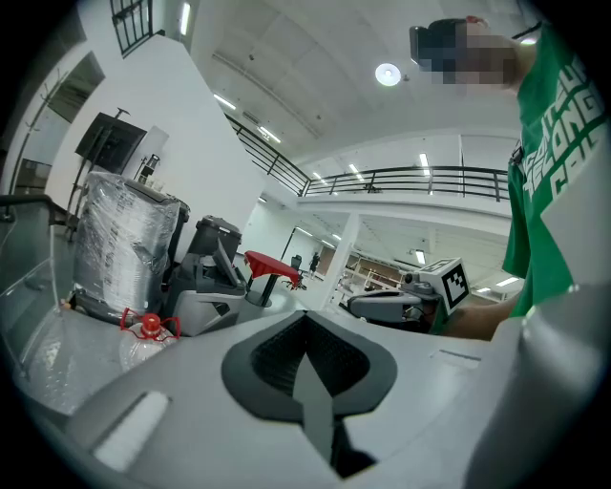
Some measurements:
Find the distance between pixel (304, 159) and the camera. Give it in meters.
6.05 meters
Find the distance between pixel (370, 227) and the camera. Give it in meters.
4.12 meters
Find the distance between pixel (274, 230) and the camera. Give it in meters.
5.85 meters
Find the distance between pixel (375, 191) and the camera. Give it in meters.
3.22 meters
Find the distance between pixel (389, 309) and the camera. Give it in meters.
0.17 meters
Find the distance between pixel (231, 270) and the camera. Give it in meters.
1.00 meters
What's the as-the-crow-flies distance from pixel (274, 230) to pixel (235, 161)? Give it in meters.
3.81 meters
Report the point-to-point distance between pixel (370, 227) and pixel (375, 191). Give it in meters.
1.23 meters
